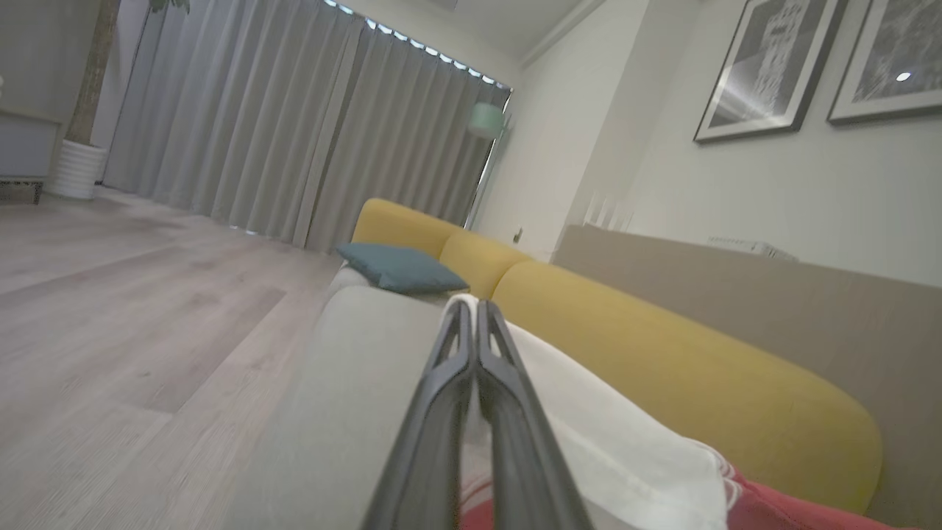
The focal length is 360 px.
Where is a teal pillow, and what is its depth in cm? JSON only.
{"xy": [403, 271], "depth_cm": 152.2}
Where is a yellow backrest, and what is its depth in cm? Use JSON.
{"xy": [717, 389], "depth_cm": 55.6}
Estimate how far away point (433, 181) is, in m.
3.496
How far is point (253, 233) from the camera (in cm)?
311.8
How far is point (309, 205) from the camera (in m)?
3.246
